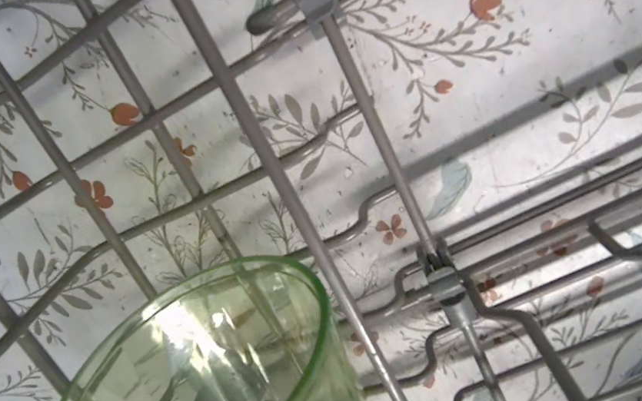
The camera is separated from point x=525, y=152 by 0.21m.
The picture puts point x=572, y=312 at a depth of 0.23m.
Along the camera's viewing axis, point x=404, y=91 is 0.20m out.
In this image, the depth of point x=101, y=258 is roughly 0.23m.
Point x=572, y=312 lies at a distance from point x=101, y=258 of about 0.21m.
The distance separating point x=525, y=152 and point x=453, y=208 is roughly 0.03m.
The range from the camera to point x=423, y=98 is 0.20m.
